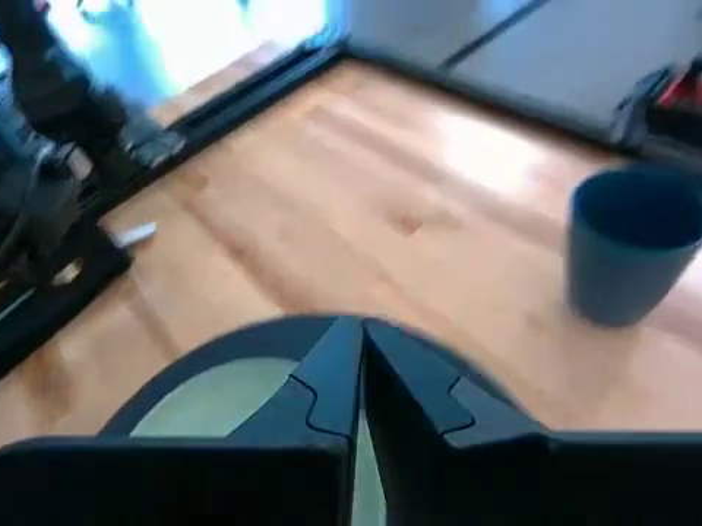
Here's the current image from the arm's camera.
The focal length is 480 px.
[request] Length of the dark blue cup, in m? Roughly is fine.
[reply] about 0.11 m
[request] For this image, determine the depth of the dark blue cup. Use m. Roughly is fine.
[reply] about 0.33 m
